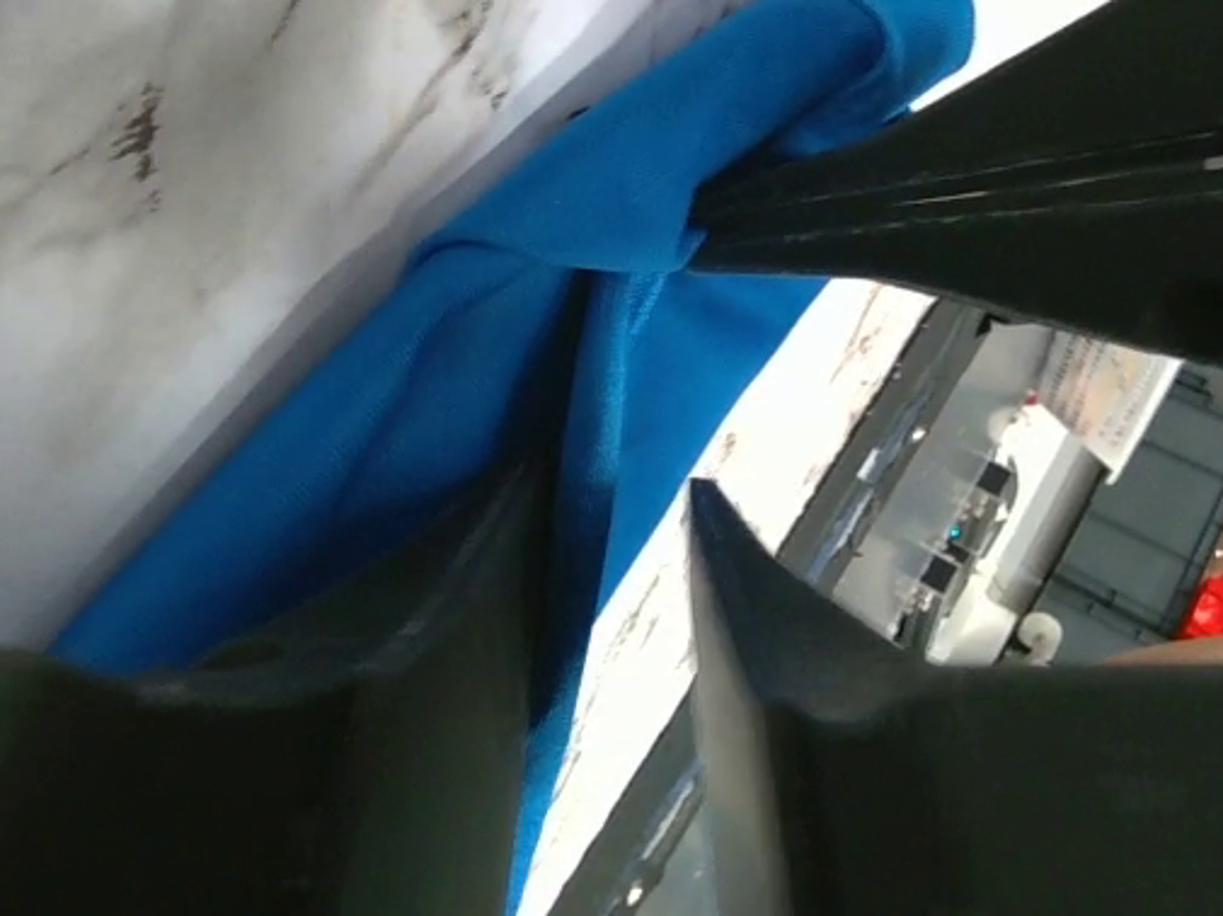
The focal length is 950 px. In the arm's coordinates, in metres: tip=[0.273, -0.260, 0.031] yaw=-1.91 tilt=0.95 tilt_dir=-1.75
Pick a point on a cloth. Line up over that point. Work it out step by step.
Cloth: pixel (454, 376)
Going straight down, the gripper lands at: (526, 452)
Error right in the image ≈ -0.019 m
Error up in the image ≈ 0.035 m
Image right, in the arm's axes = (cos(yaw), sin(yaw)) = (cos(-1.91), sin(-1.91)) = (-0.333, -0.943)
Image up, in the arm's axes = (-sin(yaw), cos(yaw)) = (0.943, -0.333)
Move = error right × image right + error up × image up = -0.019 × (-0.333, -0.943) + 0.035 × (0.943, -0.333) = (0.039, 0.006) m
Goal = tip + move = (0.273, -0.260) + (0.039, 0.006) = (0.312, -0.254) m
Length of the move = √(0.039² + 0.006²) = 0.039 m
Already lined up (within 0.02 m)? 0.039 ≥ 0.02, so no
